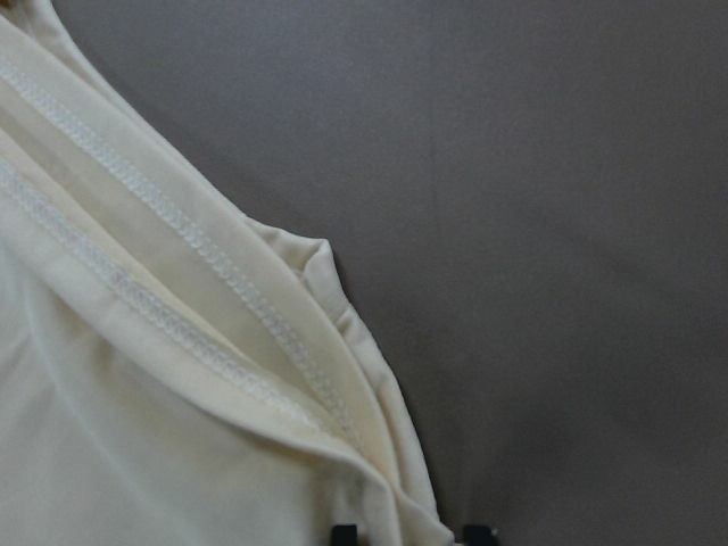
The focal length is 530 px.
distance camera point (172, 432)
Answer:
0.164 m
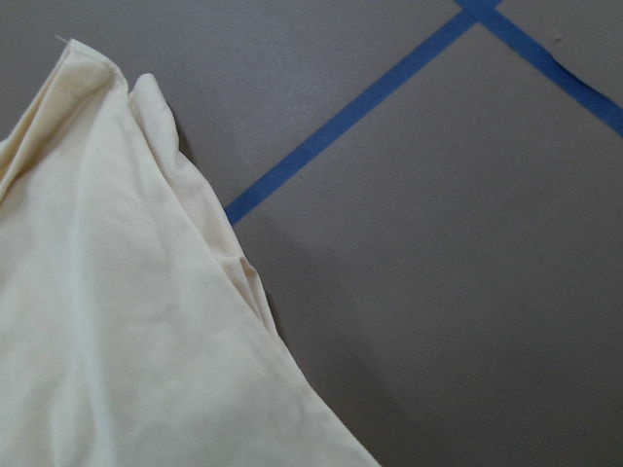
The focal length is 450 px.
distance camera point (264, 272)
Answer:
0.204 m
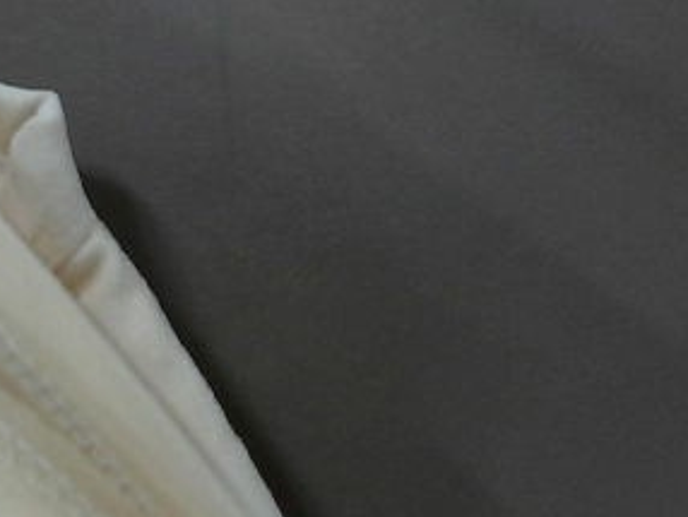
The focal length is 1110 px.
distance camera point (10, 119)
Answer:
0.177 m
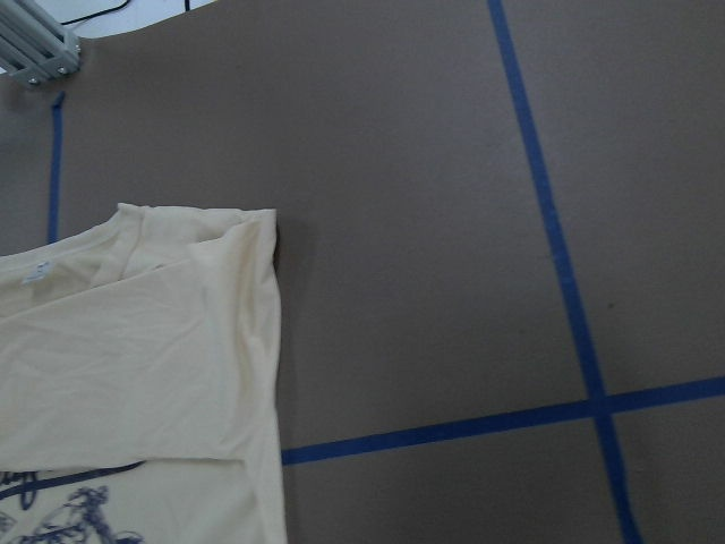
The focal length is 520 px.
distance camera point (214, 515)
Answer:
0.347 m
